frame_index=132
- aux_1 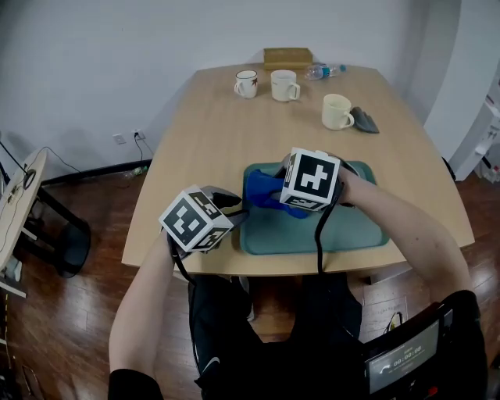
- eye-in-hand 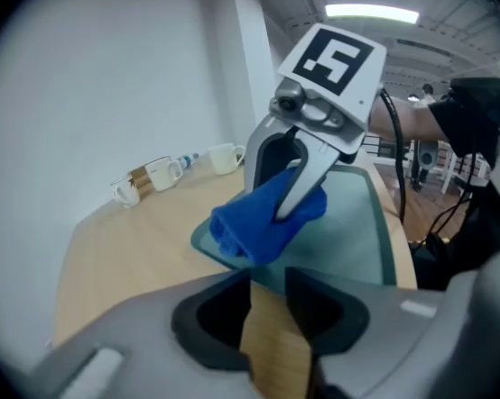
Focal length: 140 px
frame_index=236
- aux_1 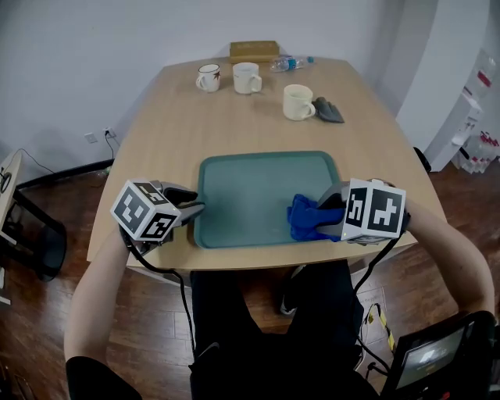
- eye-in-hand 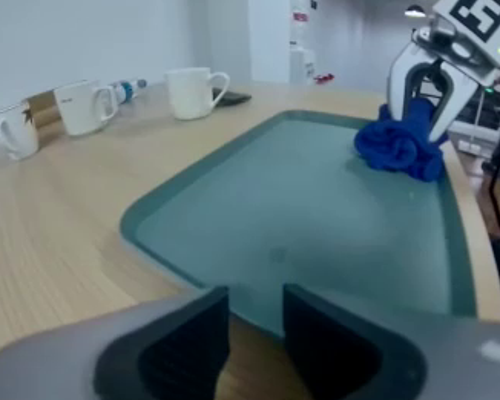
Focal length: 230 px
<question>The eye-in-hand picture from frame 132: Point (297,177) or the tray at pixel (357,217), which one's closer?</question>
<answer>Point (297,177).</answer>
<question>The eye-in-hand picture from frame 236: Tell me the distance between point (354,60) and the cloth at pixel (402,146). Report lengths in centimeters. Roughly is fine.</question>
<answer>Roughly 453 centimeters.</answer>
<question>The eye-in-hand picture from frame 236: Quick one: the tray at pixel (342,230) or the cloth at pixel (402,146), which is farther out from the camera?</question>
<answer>The cloth is the farther one.</answer>
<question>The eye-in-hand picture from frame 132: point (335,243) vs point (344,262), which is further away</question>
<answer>Probably point (335,243).</answer>
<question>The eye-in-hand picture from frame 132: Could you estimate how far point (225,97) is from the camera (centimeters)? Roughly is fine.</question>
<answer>I'd estimate 102 centimeters.</answer>
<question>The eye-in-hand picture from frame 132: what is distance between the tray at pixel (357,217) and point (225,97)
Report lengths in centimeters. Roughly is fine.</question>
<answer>The distance is about 131 centimeters.</answer>
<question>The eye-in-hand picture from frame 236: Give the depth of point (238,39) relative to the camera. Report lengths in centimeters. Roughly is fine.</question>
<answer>Roughly 97 centimeters from the viewpoint.</answer>
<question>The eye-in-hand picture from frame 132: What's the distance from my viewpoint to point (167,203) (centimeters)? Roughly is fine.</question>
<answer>Roughly 33 centimeters.</answer>
